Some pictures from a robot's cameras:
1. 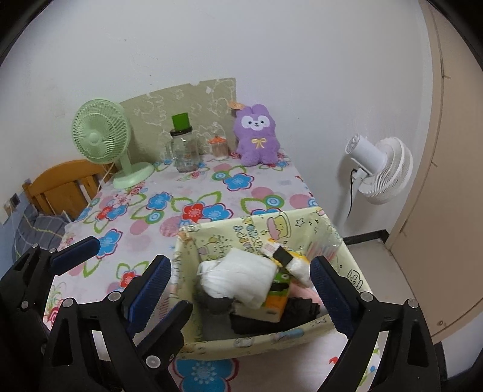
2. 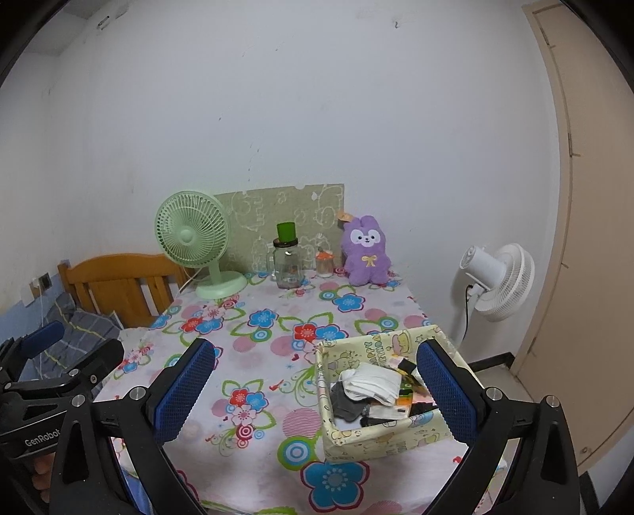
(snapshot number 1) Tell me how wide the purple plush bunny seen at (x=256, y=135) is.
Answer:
12.4 centimeters
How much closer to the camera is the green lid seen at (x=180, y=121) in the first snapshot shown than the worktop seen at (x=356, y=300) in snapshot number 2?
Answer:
13.4 centimeters
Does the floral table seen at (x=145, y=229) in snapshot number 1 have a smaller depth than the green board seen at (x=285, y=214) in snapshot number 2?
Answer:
yes
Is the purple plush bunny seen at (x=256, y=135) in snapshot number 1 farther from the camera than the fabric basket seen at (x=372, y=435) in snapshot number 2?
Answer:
yes
